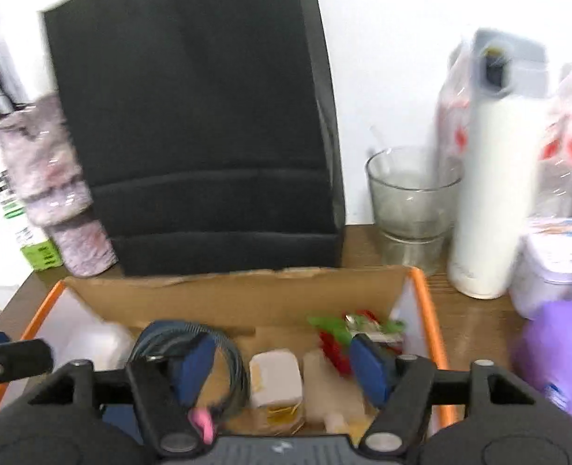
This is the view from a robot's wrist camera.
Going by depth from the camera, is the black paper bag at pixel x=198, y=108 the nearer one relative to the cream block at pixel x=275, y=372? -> nope
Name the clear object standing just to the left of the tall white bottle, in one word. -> Glass
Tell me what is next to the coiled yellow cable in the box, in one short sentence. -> The coiled cable in the box is dark grey, not yellow, and a small white block is to its right.
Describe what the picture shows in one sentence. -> A black gripper is in front of an open cardboard box with orange edges holding a coiled dark cable and small items, with a black bag, a clear glass and a white bottle behind it on a wooden surface.
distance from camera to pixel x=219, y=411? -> Roughly 21.4 cm from the viewpoint.
